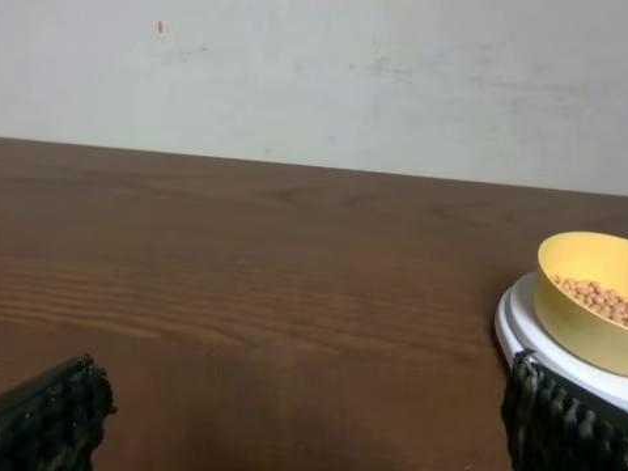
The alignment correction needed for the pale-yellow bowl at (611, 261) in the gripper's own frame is 23.7 cm to the right and 9.2 cm down.
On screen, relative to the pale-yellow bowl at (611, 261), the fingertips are lower.
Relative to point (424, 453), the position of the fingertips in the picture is higher.
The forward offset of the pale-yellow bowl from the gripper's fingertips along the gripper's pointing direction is 22.0 cm.
